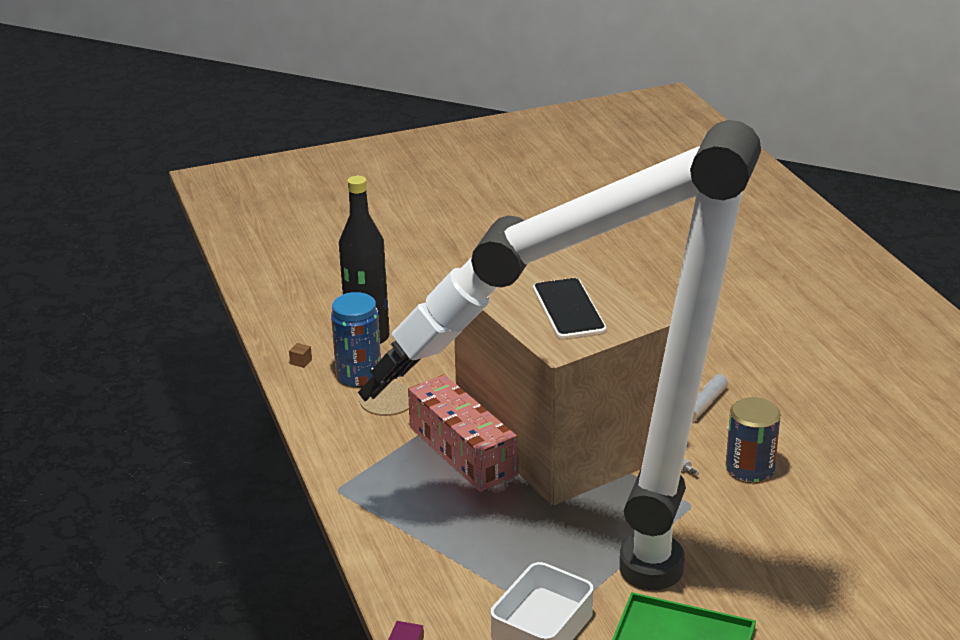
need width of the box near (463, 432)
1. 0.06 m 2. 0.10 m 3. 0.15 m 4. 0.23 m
2.
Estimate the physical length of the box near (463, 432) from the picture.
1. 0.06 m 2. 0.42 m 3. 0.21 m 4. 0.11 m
3.
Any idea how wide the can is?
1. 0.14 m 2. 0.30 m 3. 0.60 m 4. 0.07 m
4.
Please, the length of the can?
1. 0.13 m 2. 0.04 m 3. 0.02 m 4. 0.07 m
1.
